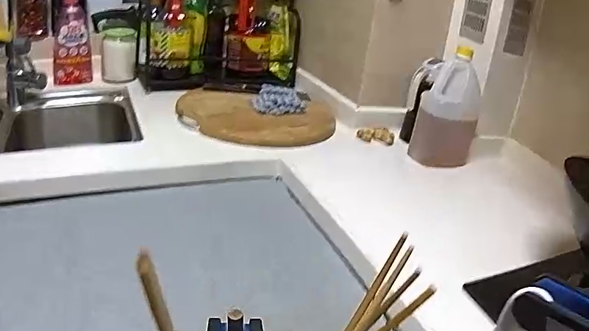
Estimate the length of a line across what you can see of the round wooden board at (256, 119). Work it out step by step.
Physical size ≈ 34.0 cm
Edges: (176, 112), (334, 127)
Size in pixels = √((334 − 176)² + (127 − 112)²) = 159 px
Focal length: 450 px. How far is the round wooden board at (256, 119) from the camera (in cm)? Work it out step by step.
Depth = focal length × physical size / size in pixels = 450 × 34.0 / 159 = 96.2 cm
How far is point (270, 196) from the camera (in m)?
0.782
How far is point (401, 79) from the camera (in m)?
0.936
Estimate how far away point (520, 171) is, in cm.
89.9
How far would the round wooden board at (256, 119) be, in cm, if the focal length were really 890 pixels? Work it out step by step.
Depth = focal length × physical size / size in pixels = 890 × 34.0 / 159 = 190.3 cm
